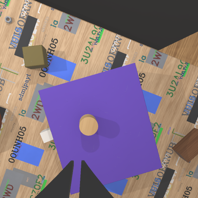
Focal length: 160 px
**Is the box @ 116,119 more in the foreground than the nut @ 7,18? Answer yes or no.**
Yes

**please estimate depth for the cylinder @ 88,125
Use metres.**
0.260 m

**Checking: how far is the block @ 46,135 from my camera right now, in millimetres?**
347 mm

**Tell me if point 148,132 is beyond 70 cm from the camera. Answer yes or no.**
No

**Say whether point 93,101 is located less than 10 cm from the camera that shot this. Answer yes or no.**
No

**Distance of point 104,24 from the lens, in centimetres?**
106.2 cm

